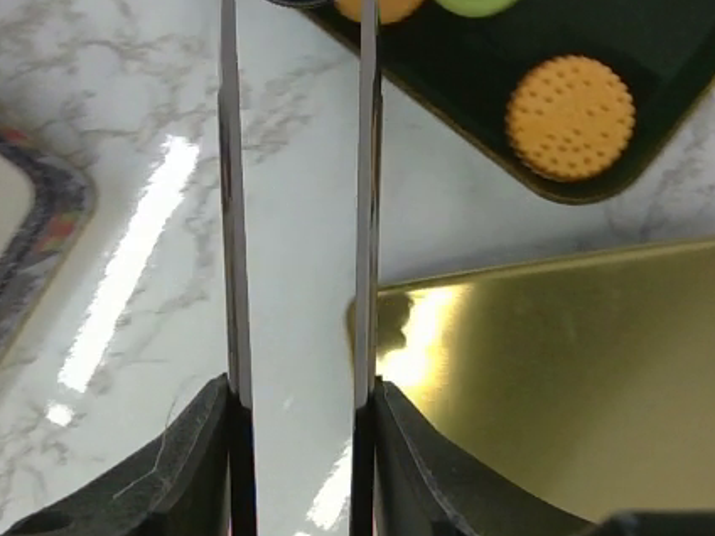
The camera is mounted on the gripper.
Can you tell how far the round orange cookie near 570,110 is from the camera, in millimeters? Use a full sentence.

From the lens, the round orange cookie near 570,110 is about 258 millimeters away.

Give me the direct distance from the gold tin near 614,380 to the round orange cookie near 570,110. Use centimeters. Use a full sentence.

As the crow flies, the gold tin near 614,380 to the round orange cookie near 570,110 is 11.7 centimeters.

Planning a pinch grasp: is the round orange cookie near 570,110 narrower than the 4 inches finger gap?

yes

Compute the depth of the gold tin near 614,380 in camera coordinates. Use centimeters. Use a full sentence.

The gold tin near 614,380 has a depth from the camera of 28.6 centimeters.

